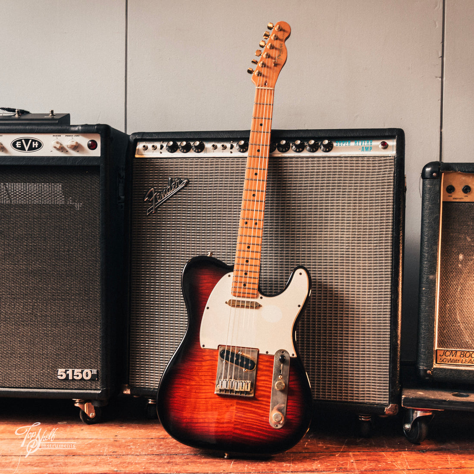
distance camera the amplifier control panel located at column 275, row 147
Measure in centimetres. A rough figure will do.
Depth: 128 centimetres.
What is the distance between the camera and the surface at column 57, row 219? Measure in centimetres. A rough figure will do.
128 centimetres from the camera.
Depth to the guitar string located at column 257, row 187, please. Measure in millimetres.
I'd say 1246 millimetres.
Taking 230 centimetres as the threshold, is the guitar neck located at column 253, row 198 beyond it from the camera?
No
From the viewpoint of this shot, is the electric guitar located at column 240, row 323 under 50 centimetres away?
No
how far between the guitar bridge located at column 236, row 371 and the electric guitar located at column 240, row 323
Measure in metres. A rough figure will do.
Roughly 0.10 metres.
